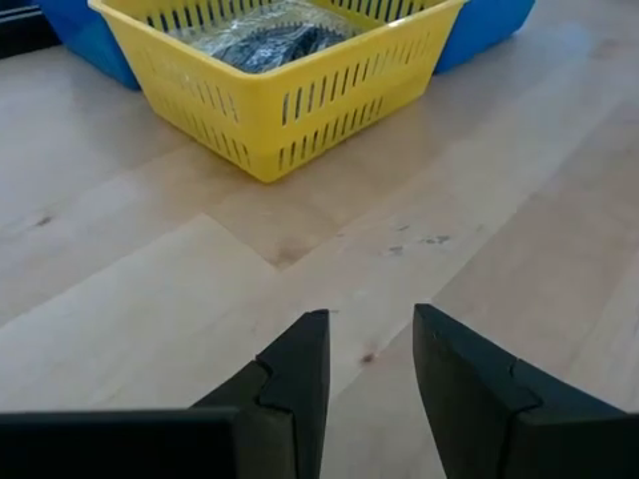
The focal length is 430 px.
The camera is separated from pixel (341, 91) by 19.7 centimeters.
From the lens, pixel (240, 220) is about 18.5 centimeters away.
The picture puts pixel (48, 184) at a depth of 19.8 centimeters.
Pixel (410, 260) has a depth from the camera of 17.2 centimeters.
